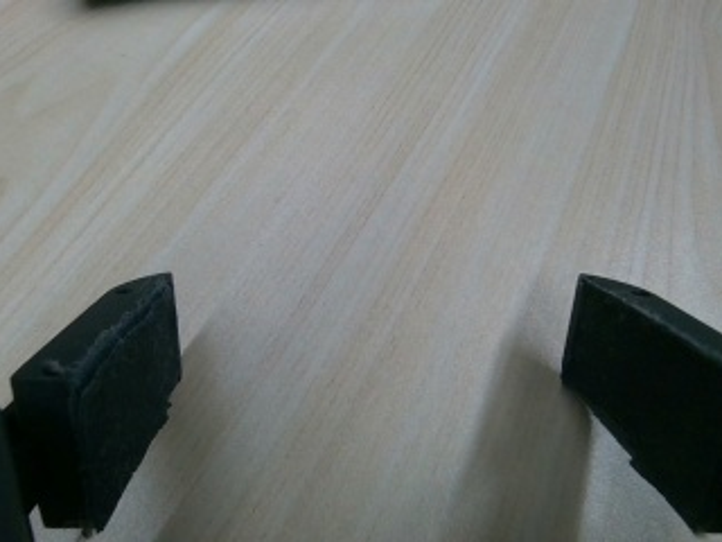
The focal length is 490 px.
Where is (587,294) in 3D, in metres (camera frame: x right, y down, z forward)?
(0.038, 0.004, 0.084)

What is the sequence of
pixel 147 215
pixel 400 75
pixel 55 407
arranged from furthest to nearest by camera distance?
pixel 400 75 > pixel 147 215 > pixel 55 407

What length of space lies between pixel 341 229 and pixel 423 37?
0.250 feet

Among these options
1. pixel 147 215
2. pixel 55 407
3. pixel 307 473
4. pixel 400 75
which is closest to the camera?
pixel 55 407

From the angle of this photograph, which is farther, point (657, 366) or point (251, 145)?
point (251, 145)

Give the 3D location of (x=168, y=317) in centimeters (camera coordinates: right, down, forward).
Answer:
(-3.3, 0.8, 8.1)

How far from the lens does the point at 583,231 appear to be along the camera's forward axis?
123 mm

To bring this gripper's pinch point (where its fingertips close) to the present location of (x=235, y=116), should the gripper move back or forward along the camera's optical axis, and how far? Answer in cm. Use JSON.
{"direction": "forward", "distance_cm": 2.2}

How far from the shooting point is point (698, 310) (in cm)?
11.5

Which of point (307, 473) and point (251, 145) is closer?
point (307, 473)

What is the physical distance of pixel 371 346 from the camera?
4.19 inches

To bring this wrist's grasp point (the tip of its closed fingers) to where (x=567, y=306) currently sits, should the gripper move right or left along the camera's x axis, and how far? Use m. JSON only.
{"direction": "right", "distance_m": 0.044}

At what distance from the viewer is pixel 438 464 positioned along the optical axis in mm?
96

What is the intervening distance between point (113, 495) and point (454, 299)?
0.08 meters

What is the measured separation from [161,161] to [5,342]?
0.06m

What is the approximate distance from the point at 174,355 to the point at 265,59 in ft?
0.33

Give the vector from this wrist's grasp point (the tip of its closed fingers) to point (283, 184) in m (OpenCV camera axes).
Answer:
(-0.022, -0.030, 0.011)

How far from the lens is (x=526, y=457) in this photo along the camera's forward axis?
98 millimetres

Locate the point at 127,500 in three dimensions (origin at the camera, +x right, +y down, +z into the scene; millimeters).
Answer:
(-44, 43, 89)

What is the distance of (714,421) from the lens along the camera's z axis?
65mm

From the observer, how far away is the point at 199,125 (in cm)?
13.3

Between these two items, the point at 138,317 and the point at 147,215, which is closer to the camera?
the point at 138,317

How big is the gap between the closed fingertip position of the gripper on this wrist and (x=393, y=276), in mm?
8

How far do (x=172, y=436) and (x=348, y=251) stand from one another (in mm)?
56

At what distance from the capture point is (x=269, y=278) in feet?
0.37

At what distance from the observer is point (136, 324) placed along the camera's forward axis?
2.79 inches

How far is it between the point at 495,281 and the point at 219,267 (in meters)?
0.06
